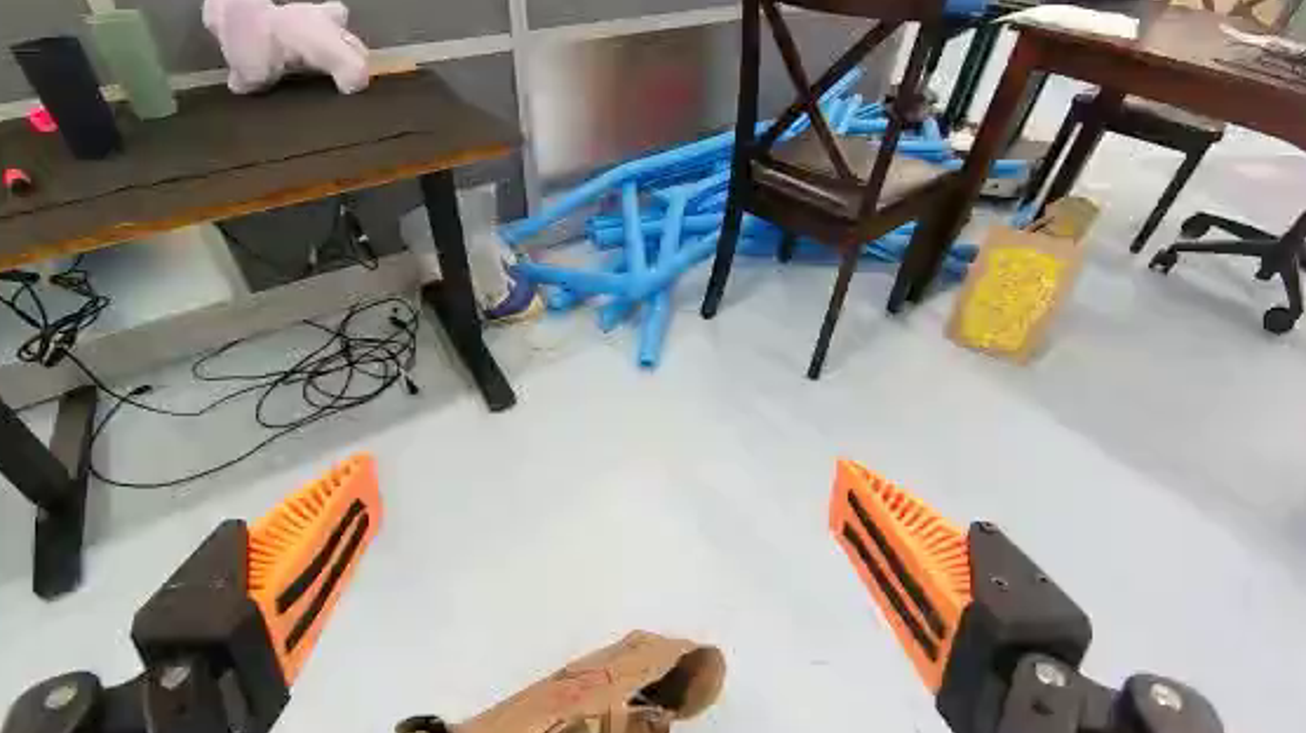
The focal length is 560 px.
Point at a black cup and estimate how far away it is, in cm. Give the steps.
Position in the image: (55, 64)
Endpoints: (46, 108), (97, 79)
Size in the image = sqrt((97 - 46)^2 + (108 - 79)^2) = 59 px
True size ≈ 8.6 cm
Distance = focal length * true size / size in the image = 560 * 8.6 / 59 = 81.6 cm
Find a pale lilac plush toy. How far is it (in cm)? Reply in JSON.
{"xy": [268, 36], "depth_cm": 105.3}
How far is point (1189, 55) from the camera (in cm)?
93.1
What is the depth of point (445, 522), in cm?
112.6
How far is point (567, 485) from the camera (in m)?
1.19
